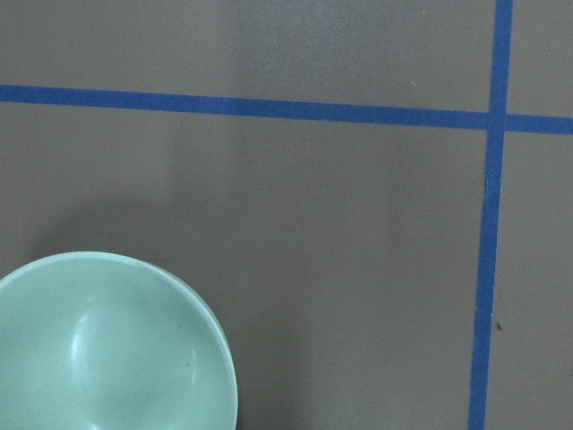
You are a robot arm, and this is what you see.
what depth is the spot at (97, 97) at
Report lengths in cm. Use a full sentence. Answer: The spot at (97, 97) lies at roughly 24.5 centimeters from the camera.
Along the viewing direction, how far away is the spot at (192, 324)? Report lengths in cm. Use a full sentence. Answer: From the lens, the spot at (192, 324) is about 22.3 centimeters away.
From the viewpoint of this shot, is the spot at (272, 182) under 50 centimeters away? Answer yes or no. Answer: Yes
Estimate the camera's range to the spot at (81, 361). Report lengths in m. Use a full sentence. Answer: In camera coordinates, the spot at (81, 361) has a depth of 0.236 meters.
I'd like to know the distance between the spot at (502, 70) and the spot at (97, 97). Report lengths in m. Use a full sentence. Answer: Going straight from the spot at (502, 70) to the spot at (97, 97) covers 0.239 meters.
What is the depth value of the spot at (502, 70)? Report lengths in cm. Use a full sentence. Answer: In this image, the depth of the spot at (502, 70) is roughly 24.1 centimeters.
